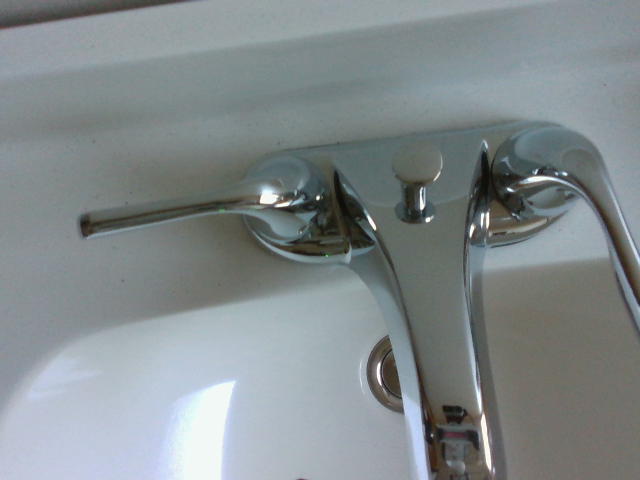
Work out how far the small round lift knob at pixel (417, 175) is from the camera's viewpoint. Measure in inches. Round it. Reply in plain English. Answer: Its depth is about 9 inches.
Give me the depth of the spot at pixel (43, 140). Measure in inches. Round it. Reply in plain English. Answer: The spot at pixel (43, 140) sits about 11 inches away.
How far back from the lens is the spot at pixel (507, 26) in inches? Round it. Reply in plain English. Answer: It's 9 inches away.
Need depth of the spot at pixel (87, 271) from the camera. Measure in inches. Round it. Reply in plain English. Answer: Roughly 11 inches.
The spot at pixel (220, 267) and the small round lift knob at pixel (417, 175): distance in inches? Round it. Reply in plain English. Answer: Around 4 inches.
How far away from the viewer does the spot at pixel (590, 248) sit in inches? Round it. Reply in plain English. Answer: Somewhere near 10 inches.
